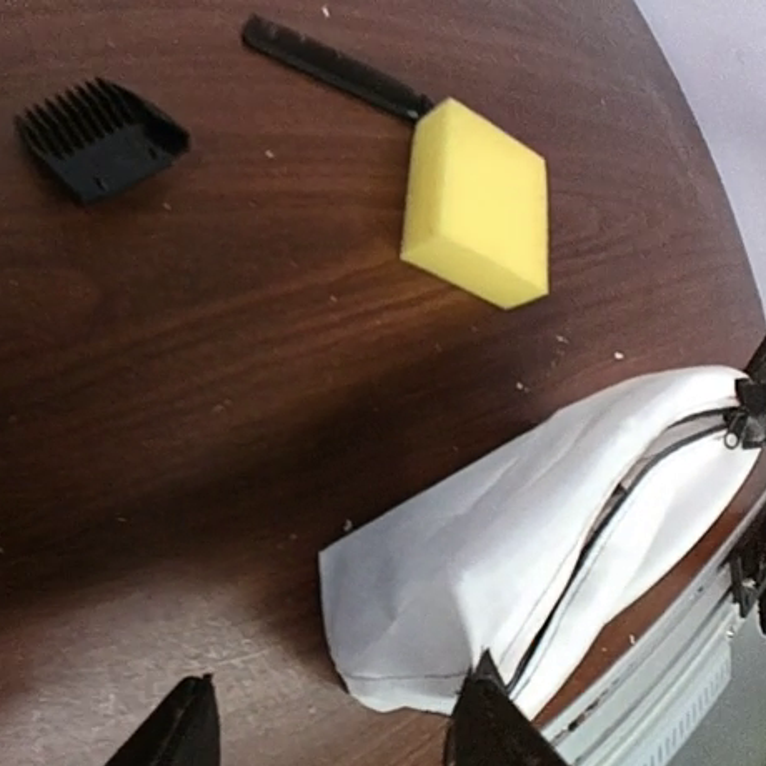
[request] is the yellow sponge block seen at 475,225 closer to the camera than the white pouch or farther? one word please
[reply] farther
[request] Would the gripper's fingertips need to travel more than 0.32 metres in a straight line to reach the black comb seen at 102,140? Answer yes or no.
[reply] no
[request] Pretend the robot grabs the black comb and brings it to the white pouch. Does the gripper carry it left or right in the frame?
[reply] right
[request] I need the image direction: is the white pouch up or down from the yellow sponge block seen at 475,225 in this shot?
[reply] down
[request] Going by the image alone, is the black comb on the right or the left of the yellow sponge block seen at 475,225?
[reply] left
